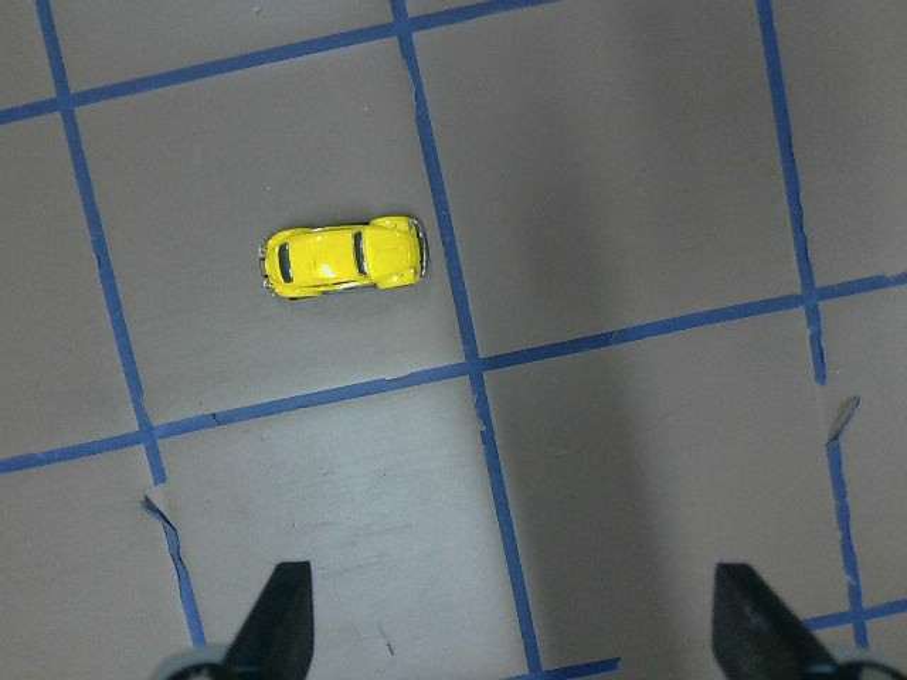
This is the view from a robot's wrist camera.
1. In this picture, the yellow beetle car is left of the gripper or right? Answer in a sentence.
To grasp the yellow beetle car, the jaws have to slide left.
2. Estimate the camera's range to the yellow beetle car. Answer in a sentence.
The yellow beetle car appears at a camera distance of 0.433 metres.
